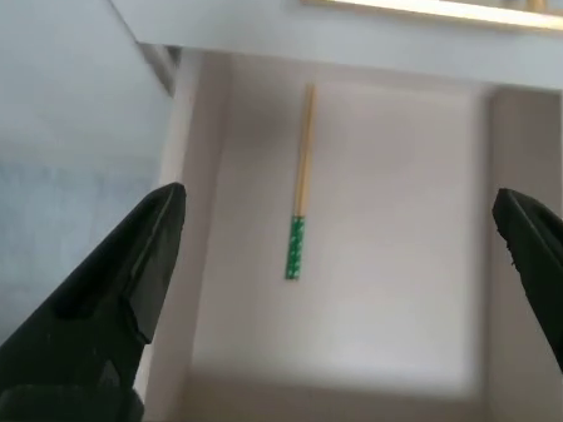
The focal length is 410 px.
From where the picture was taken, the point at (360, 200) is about 45 cm away.
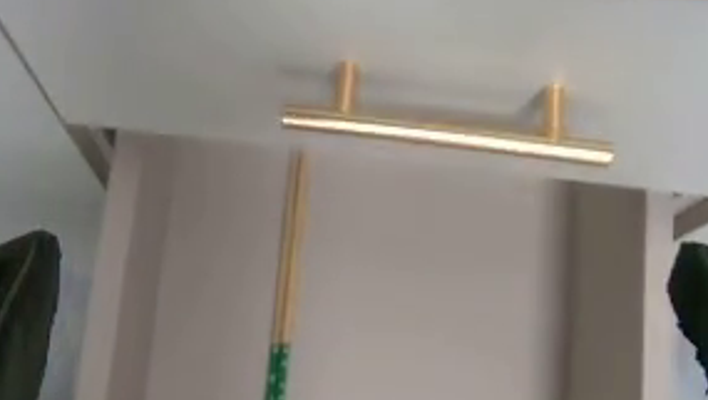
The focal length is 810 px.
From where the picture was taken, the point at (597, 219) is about 58 cm away.
